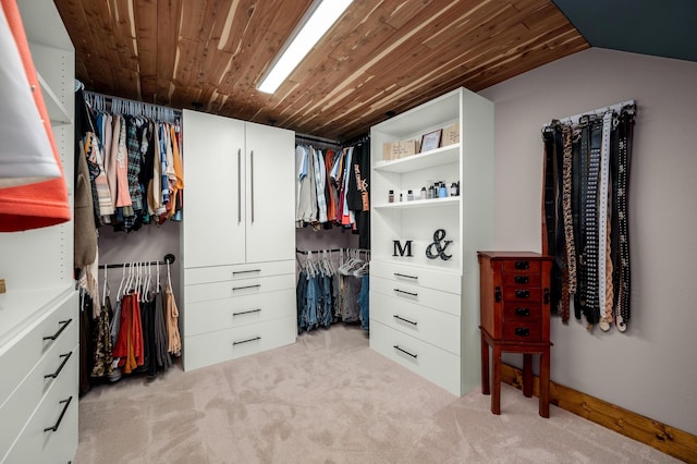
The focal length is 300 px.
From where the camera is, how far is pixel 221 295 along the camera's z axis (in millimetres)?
2617

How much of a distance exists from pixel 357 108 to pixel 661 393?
116 inches

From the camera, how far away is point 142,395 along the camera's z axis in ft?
6.90

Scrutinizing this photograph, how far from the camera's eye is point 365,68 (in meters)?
2.15

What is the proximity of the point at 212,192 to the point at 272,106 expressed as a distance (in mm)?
988

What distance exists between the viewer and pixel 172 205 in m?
2.40

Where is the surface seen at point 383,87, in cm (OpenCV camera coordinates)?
(29, -119, 247)

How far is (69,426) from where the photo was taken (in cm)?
141

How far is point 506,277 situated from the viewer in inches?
75.4

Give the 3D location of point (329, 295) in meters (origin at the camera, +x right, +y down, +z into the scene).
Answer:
(-0.22, 0.73, 3.43)

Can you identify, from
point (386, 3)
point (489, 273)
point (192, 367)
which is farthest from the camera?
point (192, 367)

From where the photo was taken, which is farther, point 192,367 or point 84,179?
point 192,367

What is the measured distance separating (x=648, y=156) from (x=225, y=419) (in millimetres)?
2923

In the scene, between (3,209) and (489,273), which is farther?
(489,273)

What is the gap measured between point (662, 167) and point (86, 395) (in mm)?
3882

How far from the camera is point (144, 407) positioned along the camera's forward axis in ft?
6.45

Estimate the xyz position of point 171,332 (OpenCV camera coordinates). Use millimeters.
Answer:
(-1447, 823, 2447)

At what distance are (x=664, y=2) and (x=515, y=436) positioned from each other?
216cm

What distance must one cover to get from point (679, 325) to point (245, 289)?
295 centimetres

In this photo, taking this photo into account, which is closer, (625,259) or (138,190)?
(625,259)

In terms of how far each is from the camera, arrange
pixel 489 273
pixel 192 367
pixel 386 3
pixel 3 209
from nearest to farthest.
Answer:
pixel 3 209, pixel 386 3, pixel 489 273, pixel 192 367

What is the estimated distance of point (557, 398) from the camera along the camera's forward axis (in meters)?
2.03

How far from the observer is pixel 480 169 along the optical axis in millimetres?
2297
